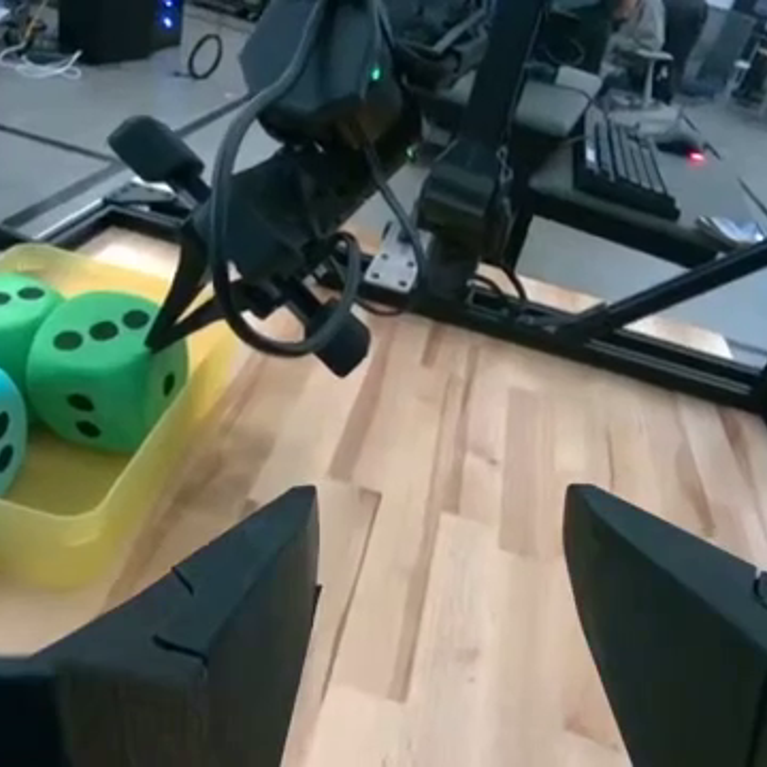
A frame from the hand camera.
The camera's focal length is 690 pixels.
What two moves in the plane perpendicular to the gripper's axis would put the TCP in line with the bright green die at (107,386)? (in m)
0.183 meters left; 0.088 meters down
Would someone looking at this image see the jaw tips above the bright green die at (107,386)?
no
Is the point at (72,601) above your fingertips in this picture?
no
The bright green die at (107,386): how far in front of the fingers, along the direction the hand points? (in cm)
30.5 centimeters
